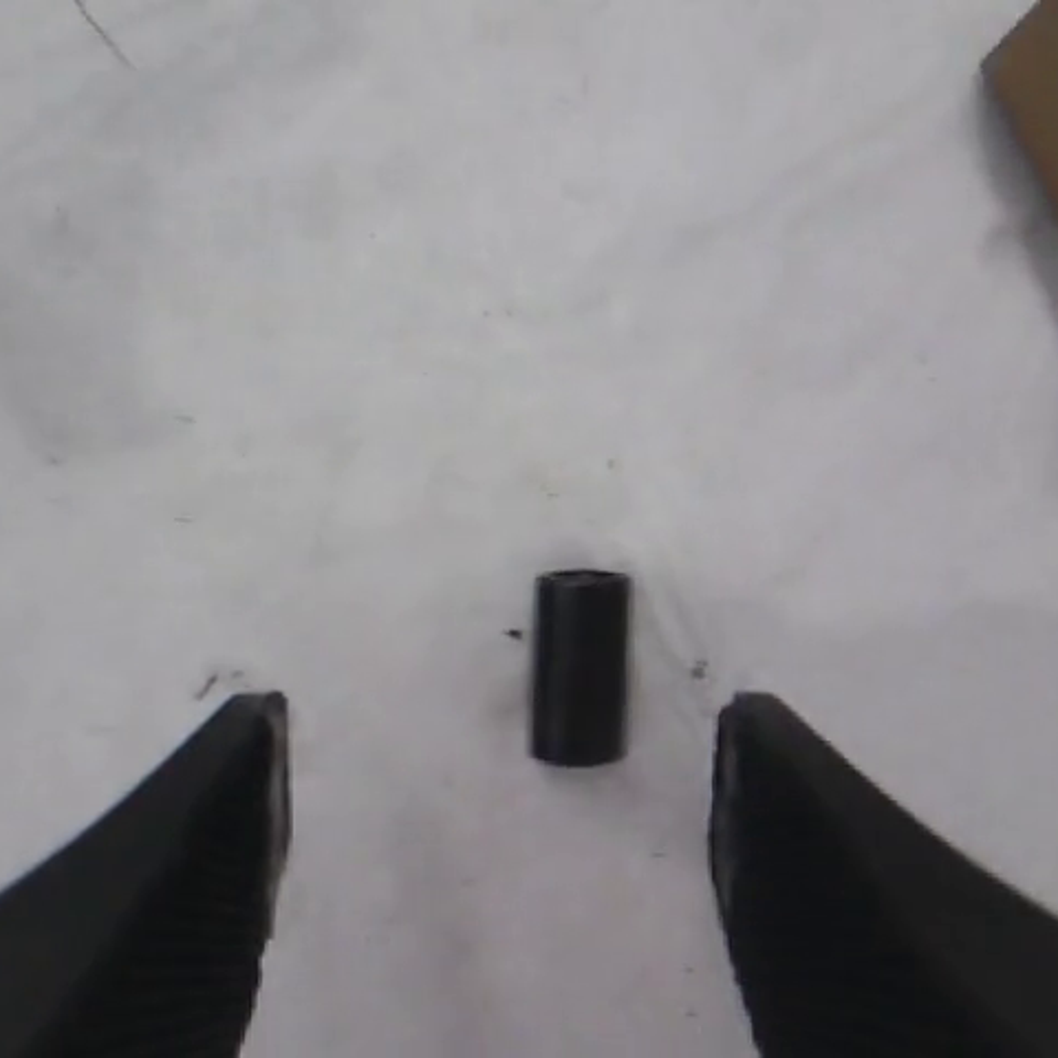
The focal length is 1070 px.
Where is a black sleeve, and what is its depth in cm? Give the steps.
Location: (580, 664)
Opposite edges: (576, 768), (583, 570)
Apparent size = sqrt((583 - 576)**2 + (768 - 570)**2) = 198 px
Physical size ~ 3.6 cm
Depth = focal length * physical size / apparent size = 1070 * 3.6 / 198 = 19.5 cm
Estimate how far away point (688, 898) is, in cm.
21.0
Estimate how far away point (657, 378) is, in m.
0.209
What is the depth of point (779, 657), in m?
0.206
